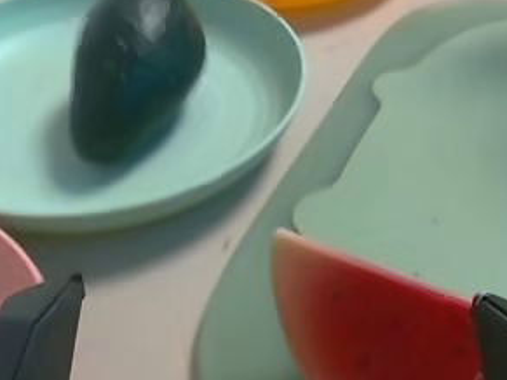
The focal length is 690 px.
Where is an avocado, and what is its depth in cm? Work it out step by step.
Location: (141, 46)
Opposite edges: (76, 55), (188, 92)
Size in the image = √((188 - 76)² + (92 - 55)²) = 118 px
Real size ≈ 5.2 cm
Distance from the camera = focal length × real size / size in the image = 690 × 5.2 / 118 = 30.4 cm
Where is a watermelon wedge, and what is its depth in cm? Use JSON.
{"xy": [382, 342], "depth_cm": 17.3}
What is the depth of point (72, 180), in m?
0.31
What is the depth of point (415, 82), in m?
0.34
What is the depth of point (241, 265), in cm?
27.1
